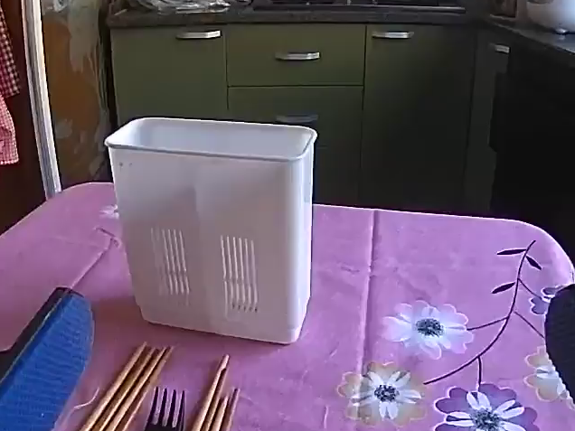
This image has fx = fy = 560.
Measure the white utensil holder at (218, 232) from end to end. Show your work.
Real size ≈ 16.5 cm
Edges: (204, 332), (212, 120)
Apparent size = √((212 - 204)² + (332 - 120)²) = 212 px
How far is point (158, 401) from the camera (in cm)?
34.5
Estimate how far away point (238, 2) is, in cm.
195.0
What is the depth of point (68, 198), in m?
0.65
